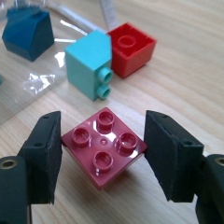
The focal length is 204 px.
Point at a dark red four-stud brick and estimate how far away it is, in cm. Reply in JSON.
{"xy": [102, 144], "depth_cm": 8.8}
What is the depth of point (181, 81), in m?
0.157
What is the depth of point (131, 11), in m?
0.212
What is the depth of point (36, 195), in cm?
7.1
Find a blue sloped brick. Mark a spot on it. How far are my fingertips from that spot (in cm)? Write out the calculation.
Where the fingertips would meet: pixel (101, 123), depth ≈ 11.2 cm
Blue sloped brick: pixel (29, 32), depth ≈ 15.7 cm
Ahead = object depth - fingertip depth = 15.7 - 11.2 = 4.5 cm
Right of the fingertips ≈ -5.2 cm
Down from the fingertips ≈ -6.9 cm
Straight-line distance = sqrt(ahead^2 + right^2 + down^2) = sqrt(4.5^2 + (-5.2)^2 + (-6.9)^2) = 9.7 cm
